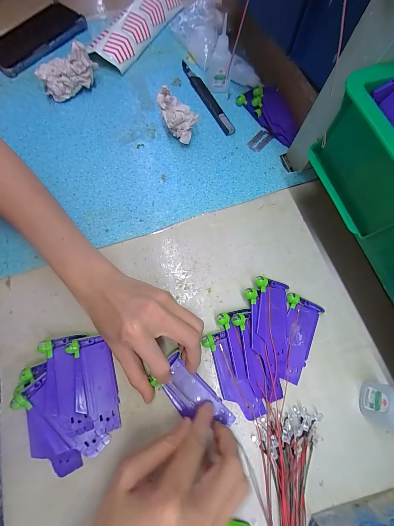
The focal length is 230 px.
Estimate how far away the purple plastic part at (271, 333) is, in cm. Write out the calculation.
Edges: (273, 280), (273, 372)
Real size ≈ 10.0 cm
Apparent size = 372 - 280 = 92 px
Depth = focal length · real size / apparent size = 230 · 10.0 / 92 = 25.0 cm
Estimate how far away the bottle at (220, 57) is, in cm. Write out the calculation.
Edges: (225, 12), (220, 92)
Real size ≈ 11.9 cm
Apparent size = √((225 - 220)² + (92 - 12)²) = 80 px
Depth = focal length · real size / apparent size = 230 · 11.9 / 80 = 34.2 cm
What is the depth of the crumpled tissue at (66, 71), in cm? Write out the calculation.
Edges: (48, 95), (95, 63)
Real size ≈ 8.5 cm
Apparent size = √((95 - 48)² + (95 - 63)²) = 57 px
Depth = focal length · real size / apparent size = 230 · 8.5 / 57 = 34.3 cm
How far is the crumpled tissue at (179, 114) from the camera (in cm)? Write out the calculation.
Edges: (164, 85), (188, 144)
Real size ≈ 8.6 cm
Apparent size = √((188 - 164)² + (144 - 85)²) = 64 px
Depth = focal length · real size / apparent size = 230 · 8.6 / 64 = 30.9 cm
